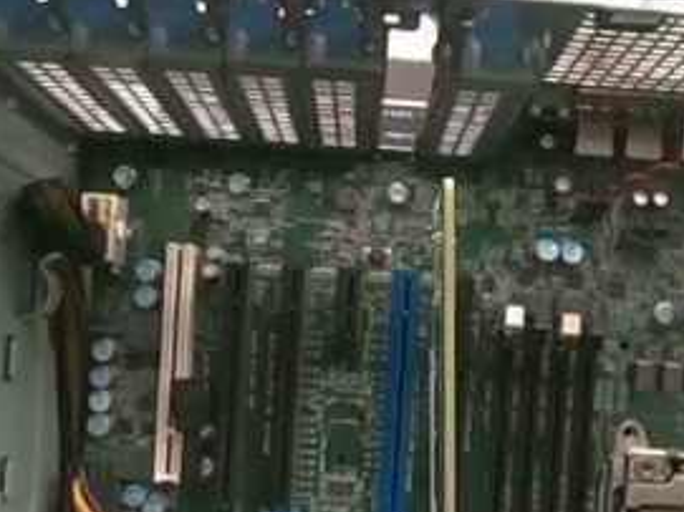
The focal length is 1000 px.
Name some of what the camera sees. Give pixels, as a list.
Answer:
- ram (448, 440)

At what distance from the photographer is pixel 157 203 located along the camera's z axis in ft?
1.233

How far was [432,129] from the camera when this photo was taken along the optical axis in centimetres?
33.2

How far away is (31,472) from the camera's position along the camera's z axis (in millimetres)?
334

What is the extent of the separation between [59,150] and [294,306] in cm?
9.8

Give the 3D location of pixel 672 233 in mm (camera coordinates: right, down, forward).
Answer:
(123, -8, 370)

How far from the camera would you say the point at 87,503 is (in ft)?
1.088

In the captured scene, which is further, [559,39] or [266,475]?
[266,475]

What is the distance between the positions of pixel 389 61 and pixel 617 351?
157mm

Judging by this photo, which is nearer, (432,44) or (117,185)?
(432,44)

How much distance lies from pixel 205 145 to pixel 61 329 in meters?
0.085

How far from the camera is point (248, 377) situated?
1.203ft

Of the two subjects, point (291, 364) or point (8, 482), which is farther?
point (291, 364)

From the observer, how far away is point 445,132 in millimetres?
334

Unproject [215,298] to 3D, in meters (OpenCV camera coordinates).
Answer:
(-0.046, 0.016, 0.370)

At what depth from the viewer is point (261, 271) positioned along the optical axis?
1.221 ft

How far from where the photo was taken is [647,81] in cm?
33.0

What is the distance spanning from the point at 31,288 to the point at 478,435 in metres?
0.165
